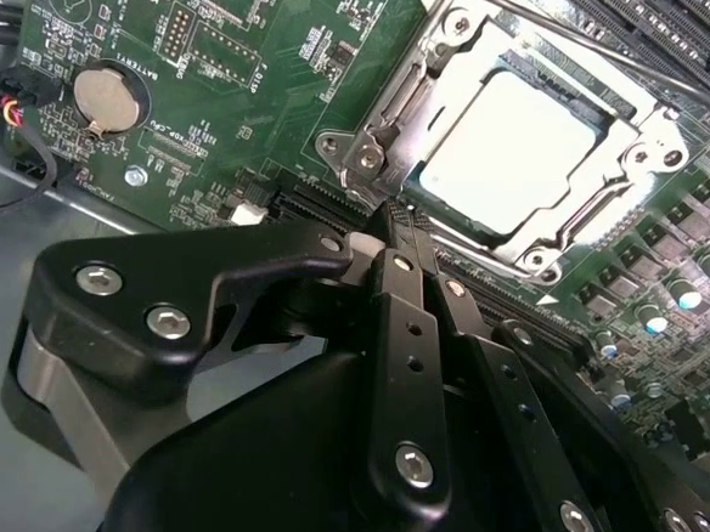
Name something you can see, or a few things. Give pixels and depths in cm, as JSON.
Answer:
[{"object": "cpu cover", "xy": [398, 88], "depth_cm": 13.9}]

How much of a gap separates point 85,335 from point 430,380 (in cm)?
5.2

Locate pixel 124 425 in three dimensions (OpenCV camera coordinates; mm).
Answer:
(-31, 21, 65)

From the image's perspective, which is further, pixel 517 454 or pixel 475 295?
pixel 475 295

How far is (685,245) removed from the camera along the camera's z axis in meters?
0.16

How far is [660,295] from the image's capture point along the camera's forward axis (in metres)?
0.18

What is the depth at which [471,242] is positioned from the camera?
0.17 meters

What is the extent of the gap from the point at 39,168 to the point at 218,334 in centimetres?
11.5

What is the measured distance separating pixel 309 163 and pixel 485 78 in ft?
0.20

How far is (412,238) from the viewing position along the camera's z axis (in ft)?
0.45

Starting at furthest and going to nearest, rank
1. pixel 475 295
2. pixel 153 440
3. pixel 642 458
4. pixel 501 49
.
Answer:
pixel 475 295
pixel 501 49
pixel 642 458
pixel 153 440

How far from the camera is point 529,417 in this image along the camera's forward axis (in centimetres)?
8.4

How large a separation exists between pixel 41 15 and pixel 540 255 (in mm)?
174

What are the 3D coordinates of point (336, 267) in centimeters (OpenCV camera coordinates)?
(-0.4, 0.0, 10.6)

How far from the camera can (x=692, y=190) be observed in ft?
0.51

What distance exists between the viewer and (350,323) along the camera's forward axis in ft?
0.36

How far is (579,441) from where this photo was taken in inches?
3.77

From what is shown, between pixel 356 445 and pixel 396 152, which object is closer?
pixel 356 445
